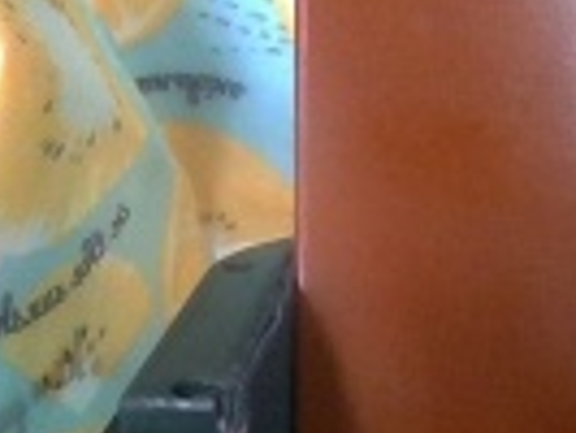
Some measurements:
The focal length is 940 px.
**Question:** Please identify which of the spot at (41, 370) and the spot at (517, 339) is nearest the camera.
**Answer:** The spot at (517, 339)

**Question:** From this vantage point, how far off is the spot at (474, 422)? No need to be exact.
**Answer:** Around 0.09 m

**Question:** Would the spot at (32, 396) be farther from the viewpoint than the spot at (573, 214)? Reply YES or NO.
**Answer:** YES

**Question:** Of the two, the spot at (166, 101) and the spot at (539, 322), which one is farther back?
**Answer:** The spot at (166, 101)

